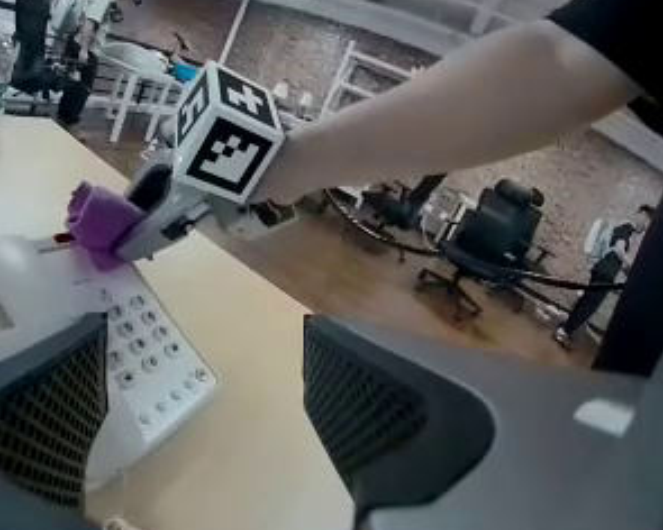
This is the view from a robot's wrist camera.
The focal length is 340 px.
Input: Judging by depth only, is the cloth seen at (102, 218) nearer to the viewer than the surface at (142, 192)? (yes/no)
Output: Yes
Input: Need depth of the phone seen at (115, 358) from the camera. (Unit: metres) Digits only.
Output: 0.245
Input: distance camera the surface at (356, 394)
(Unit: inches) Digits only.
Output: 3.4
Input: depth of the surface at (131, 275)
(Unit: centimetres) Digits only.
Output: 30.9
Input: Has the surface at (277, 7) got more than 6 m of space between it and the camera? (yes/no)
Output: No
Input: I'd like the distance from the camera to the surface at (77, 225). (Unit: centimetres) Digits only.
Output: 23.1
